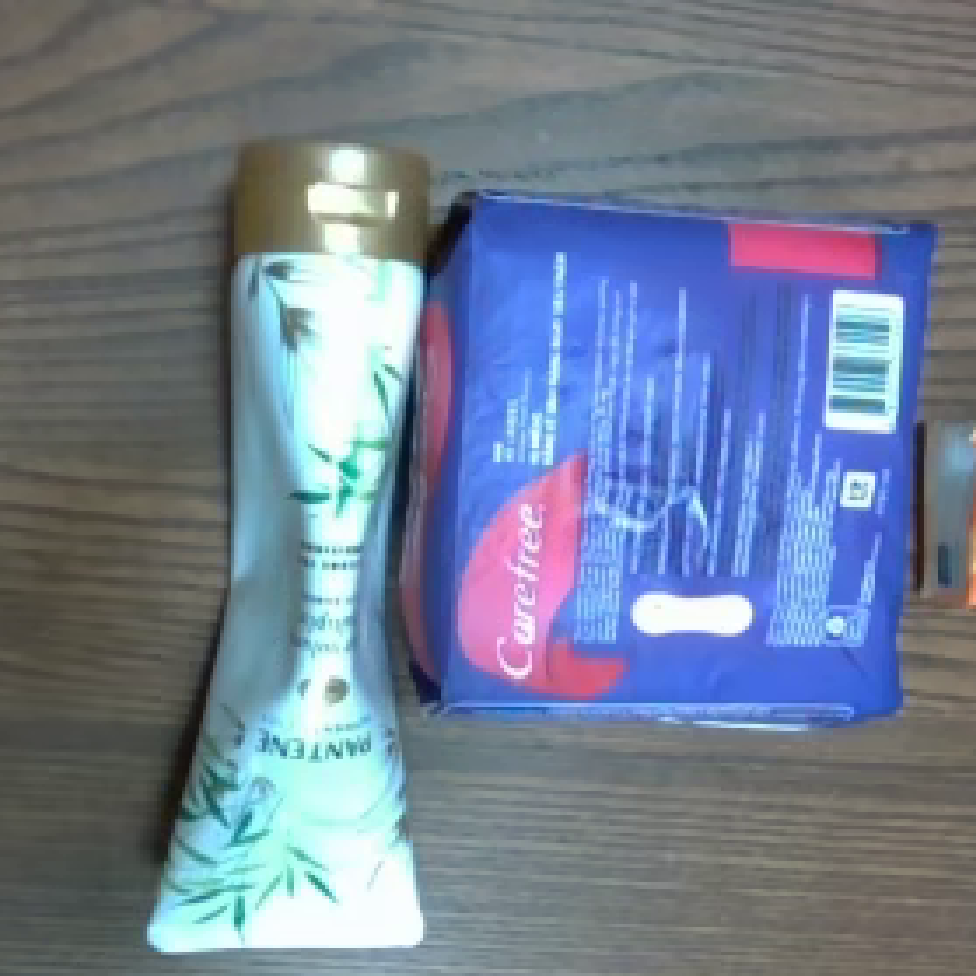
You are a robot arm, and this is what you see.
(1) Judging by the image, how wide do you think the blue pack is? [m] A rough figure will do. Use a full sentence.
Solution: In reality, the blue pack is 0.12 m wide.
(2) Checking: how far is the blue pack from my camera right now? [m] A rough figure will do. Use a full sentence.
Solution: Measured from the camera, the blue pack is 0.27 m away.
